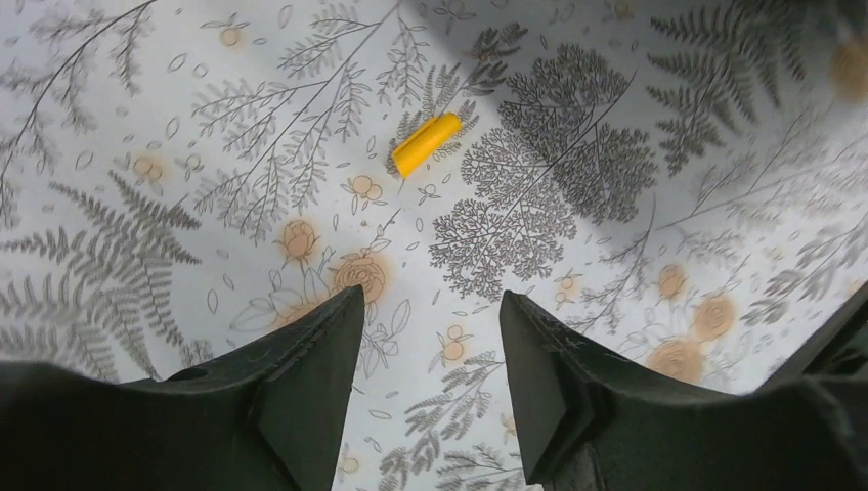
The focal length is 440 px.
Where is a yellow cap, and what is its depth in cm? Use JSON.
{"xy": [426, 140], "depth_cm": 22.8}
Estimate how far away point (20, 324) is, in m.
0.220
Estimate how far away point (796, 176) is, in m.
0.272
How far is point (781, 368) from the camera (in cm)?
28.7
